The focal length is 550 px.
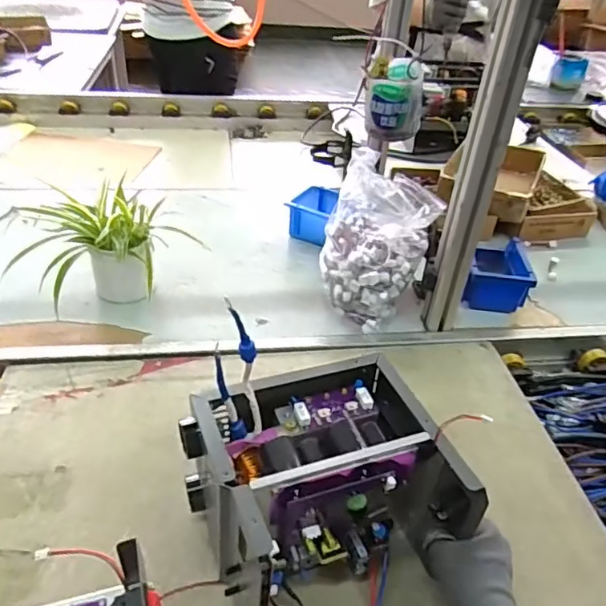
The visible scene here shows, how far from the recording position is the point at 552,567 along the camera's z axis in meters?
0.560

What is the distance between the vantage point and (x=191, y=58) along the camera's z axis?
1713 mm

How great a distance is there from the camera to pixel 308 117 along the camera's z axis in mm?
1682

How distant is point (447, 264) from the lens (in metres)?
0.778

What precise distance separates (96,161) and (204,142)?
0.309m

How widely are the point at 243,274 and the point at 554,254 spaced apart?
58.8 cm

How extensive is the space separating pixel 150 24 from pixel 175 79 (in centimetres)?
17.2

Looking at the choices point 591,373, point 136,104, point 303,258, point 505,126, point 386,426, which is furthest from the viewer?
point 136,104

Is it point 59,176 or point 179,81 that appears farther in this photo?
point 179,81

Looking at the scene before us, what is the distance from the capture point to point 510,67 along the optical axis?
61.0 cm

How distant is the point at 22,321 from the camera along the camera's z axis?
2.623 ft

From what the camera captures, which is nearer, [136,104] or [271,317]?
[271,317]

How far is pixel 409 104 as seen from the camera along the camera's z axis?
576 millimetres

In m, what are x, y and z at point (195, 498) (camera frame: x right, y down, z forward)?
(-0.109, 0.199, 0.557)

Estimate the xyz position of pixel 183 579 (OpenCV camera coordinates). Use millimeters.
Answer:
(-115, 267, 527)

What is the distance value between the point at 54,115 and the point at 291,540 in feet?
5.026

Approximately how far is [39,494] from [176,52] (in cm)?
151.1

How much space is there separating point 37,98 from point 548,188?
1.444 metres

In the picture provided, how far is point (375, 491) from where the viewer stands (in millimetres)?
485

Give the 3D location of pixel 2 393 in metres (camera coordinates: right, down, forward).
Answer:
(-0.387, 0.117, 0.704)

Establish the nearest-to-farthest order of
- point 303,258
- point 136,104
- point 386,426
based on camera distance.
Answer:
point 386,426, point 303,258, point 136,104

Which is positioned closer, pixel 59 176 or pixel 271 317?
pixel 271 317

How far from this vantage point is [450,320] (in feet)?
2.736
